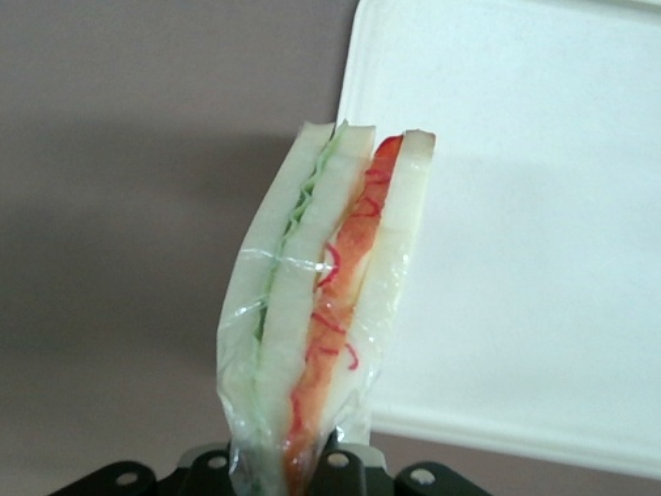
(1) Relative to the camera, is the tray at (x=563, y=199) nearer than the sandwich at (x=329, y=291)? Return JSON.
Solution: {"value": false}
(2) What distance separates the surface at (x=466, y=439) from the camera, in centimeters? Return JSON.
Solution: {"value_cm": 33.1}
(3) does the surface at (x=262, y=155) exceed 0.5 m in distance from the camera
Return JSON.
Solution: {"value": false}
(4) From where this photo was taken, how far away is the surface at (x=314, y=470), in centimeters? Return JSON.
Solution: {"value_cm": 11.4}
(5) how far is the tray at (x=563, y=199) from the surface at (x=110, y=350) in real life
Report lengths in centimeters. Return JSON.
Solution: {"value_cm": 29.1}
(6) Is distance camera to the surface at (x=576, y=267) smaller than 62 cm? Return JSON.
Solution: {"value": true}
